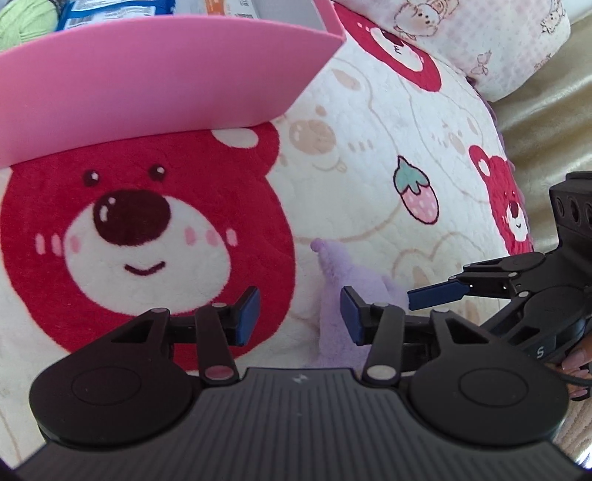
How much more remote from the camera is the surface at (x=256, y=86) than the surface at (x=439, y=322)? 7.4 cm.
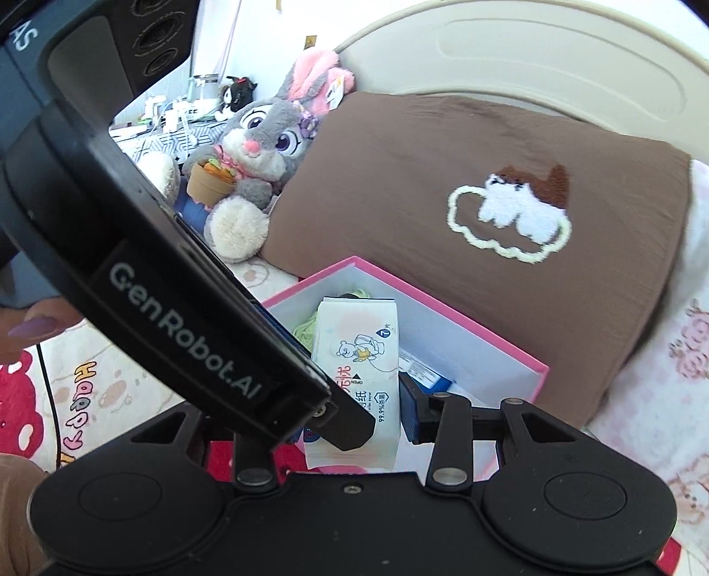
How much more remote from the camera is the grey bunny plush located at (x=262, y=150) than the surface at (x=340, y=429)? 46.5 cm.
